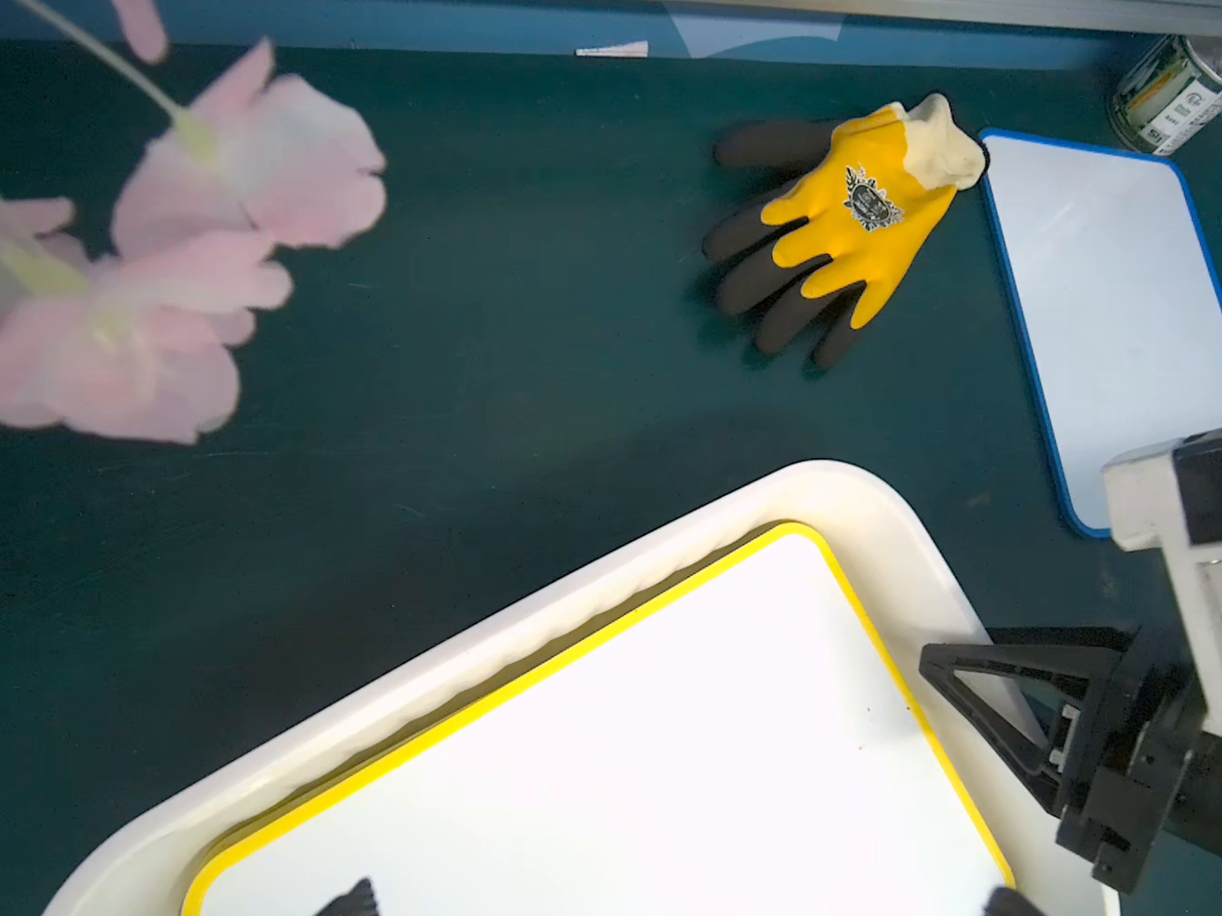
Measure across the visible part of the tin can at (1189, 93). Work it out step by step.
Real size ~ 6.8 cm
Edges: (1151, 49), (1211, 118)
Apparent size = sqrt((1211 - 1151)**2 + (118 - 49)**2) = 91 px
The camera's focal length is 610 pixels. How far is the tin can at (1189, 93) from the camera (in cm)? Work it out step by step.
Depth = focal length * real size / apparent size = 610 * 6.8 / 91 = 45.6 cm
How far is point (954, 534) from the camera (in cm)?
36.6
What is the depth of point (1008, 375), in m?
0.404
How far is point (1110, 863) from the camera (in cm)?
22.4
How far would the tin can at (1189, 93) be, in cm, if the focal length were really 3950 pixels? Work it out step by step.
Depth = focal length * real size / apparent size = 3950 * 6.8 / 91 = 295.2 cm
